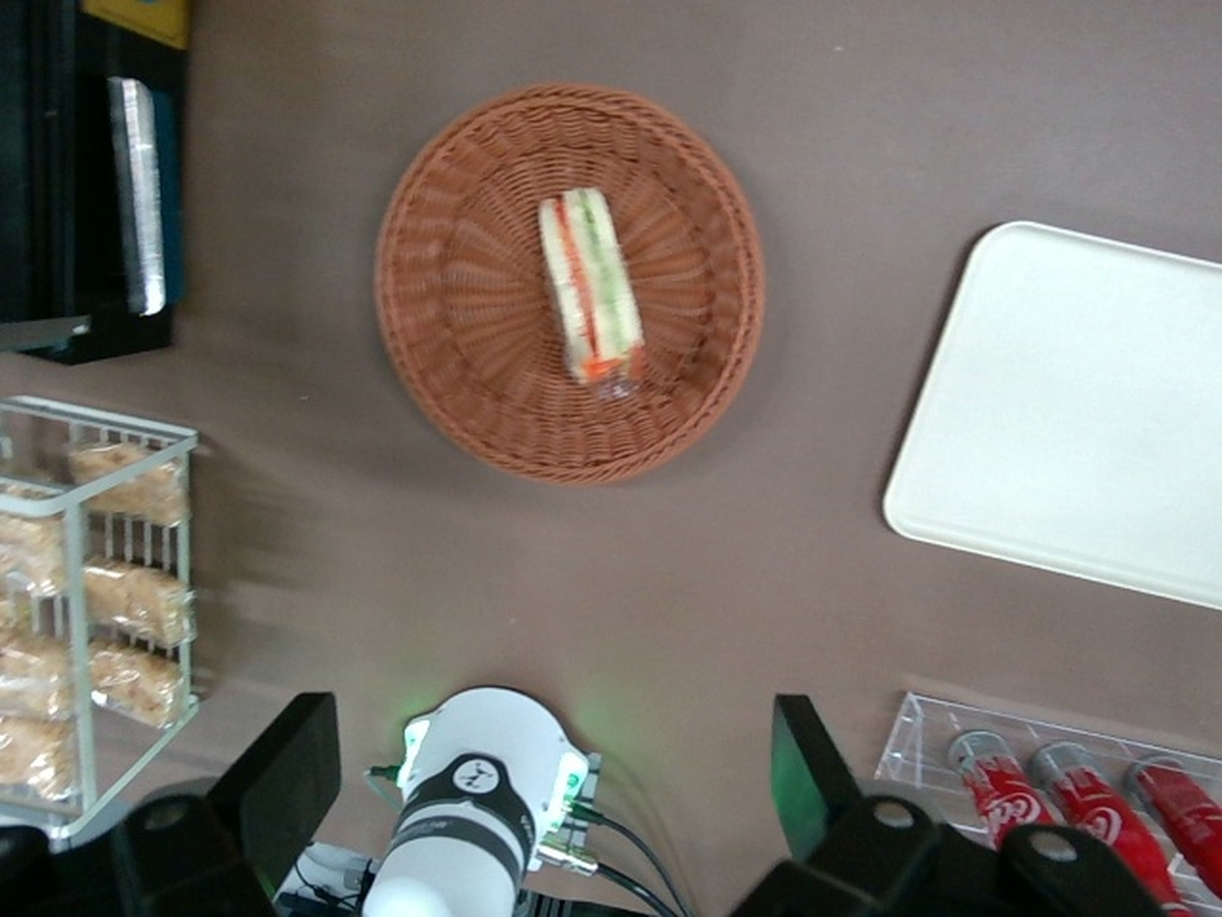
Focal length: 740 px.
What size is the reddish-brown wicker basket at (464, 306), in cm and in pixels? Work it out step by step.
Actual span ~ 29.2 cm
Edge pixels: (569, 85), (569, 482)
Span in the image = 482 - 85 = 397 px
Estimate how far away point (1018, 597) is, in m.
0.654
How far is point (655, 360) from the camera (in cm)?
60.6
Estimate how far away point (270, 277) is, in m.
0.630
